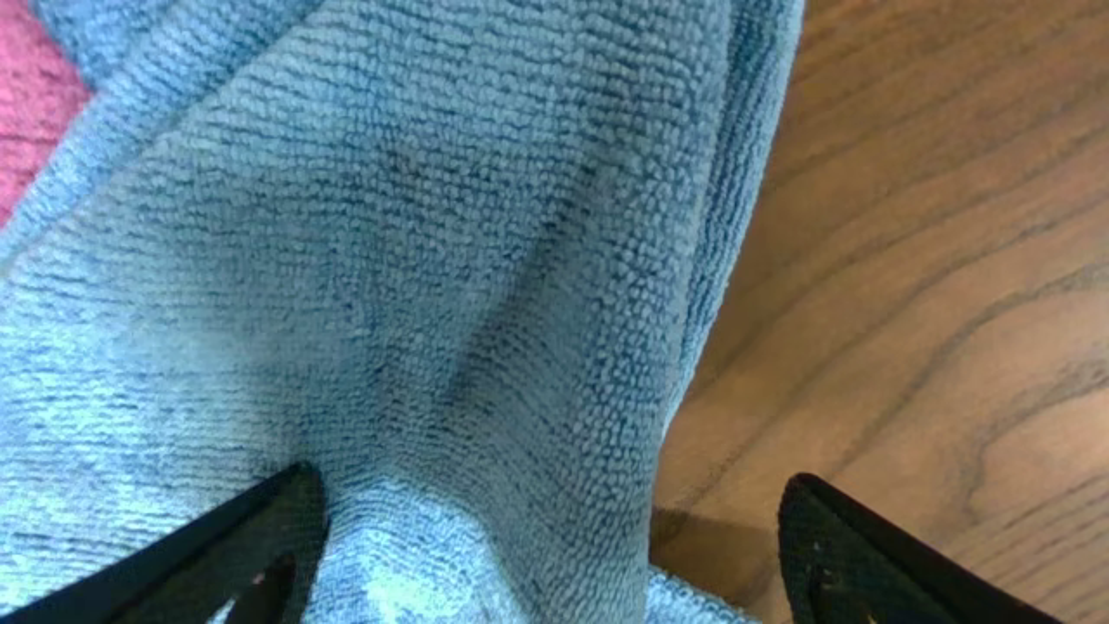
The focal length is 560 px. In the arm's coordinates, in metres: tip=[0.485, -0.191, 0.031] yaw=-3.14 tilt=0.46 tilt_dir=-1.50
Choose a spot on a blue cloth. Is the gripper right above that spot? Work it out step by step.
Blue cloth: at (371, 236)
Where the gripper would land: (548, 516)
Error right in the picture ≈ -0.027 m
Error up in the picture ≈ 0.045 m
Picture right, in the arm's axes = (cos(yaw), sin(yaw)) = (cos(-3.14), sin(-3.14)) = (-1.000, -0.002)
Picture up, in the arm's axes = (-sin(yaw), cos(yaw)) = (0.002, -1.000)
Move = error right × picture right + error up × picture up = -0.027 × (-1.000, -0.002) + 0.045 × (0.002, -1.000) = (0.027, -0.045) m
Target = tip + move = (0.485, -0.191) + (0.027, -0.045) = (0.512, -0.236) m
Length of the move = √(0.027² + (-0.045)²) = 0.052 m
Lined up (within 0.02 m)? 0.052 ≥ 0.02, so no
